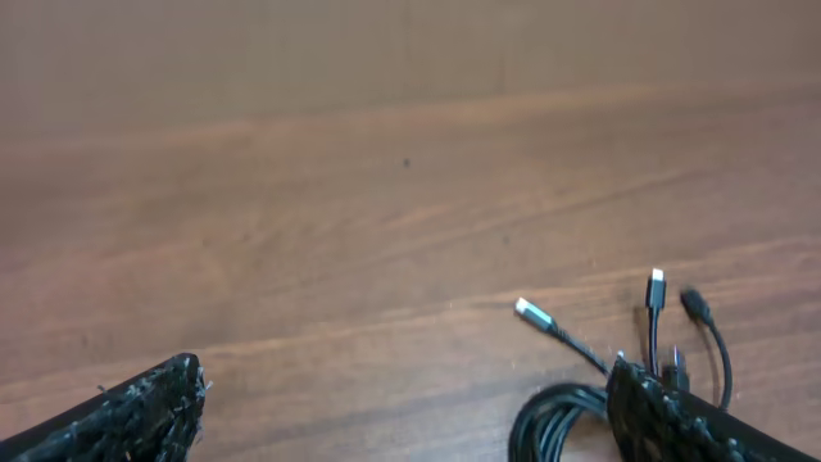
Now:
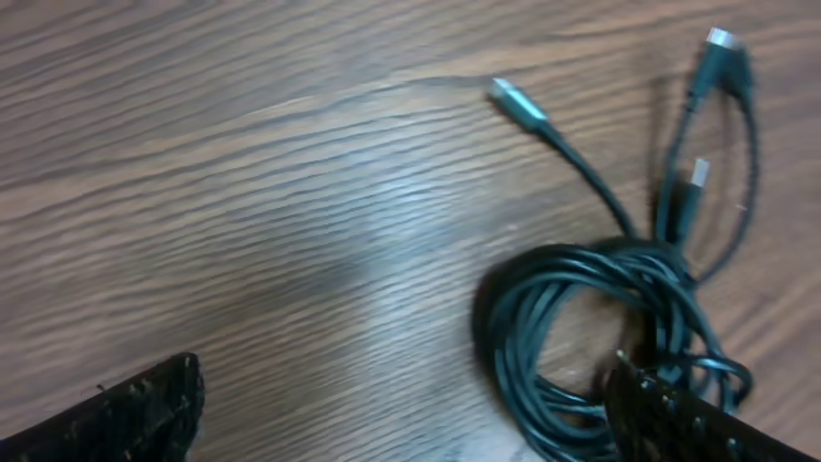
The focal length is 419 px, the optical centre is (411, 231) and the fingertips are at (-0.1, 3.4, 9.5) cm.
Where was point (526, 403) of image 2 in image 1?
out of view
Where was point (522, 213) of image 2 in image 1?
[544, 381]
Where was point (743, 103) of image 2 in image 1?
[706, 321]
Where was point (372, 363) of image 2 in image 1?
out of view
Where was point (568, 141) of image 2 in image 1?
[574, 337]
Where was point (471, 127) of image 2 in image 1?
[505, 329]
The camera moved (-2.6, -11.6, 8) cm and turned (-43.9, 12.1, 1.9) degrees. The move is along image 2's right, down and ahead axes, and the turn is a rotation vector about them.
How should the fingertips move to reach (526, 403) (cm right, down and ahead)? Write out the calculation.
Match in image 1: out of view, so can't triangulate
Estimated depth ≈ 15.8 cm
Right of the camera = (x − centre x) × depth / focal length = (526 − 411) × 15.8 / 419 = 4.3 cm
Down from the camera = (y − centre y) × depth / focal length = (403 − 231) × 15.8 / 419 = 6.5 cm
From the fingertips = (right, down, depth) − fingertips = (4.3, 6.5, 15.8) − (-0.1, 3.4, 9.5) = (4.4, 3.1, 6.3) cm
Would closing now pinch that exact spot? no
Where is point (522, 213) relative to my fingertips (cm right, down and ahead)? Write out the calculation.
Match in image 1: (544, 381)
Lens distortion: small
With the camera's turn undone = (544, 381) rotated by (43.9, -12.1, -1.9) degrees = (449, 39)
Parallax in y = 39 − 213 = -174 px
Pixels from centre = 39 − 231 = -192 px
Depth = (focal length × move down − pixels from centre × move ahead) / parallax = (419 × (-11.6) − (-192) × 8) / (-174) = (-4860.4 − (-1536)) / (-174) = -3324.4 / (-174) = 19.1 cm
Right of the camera = (x − centre x) × depth / focal length = (522 − 411) × 19.1 / 419 = 5.1 cm
Down from the camera = (y − centre y) × depth / focal length = (213 − 231) × 19.1 / 419 = -0.8 cm
From the fingertips = (right, down, depth) − fingertips = (5.1, -0.8, 19.1) − (-0.1, 3.4, 9.5) = (5.2, -4.2, 9.6) cm
Would closing now pinch that exact spot? no
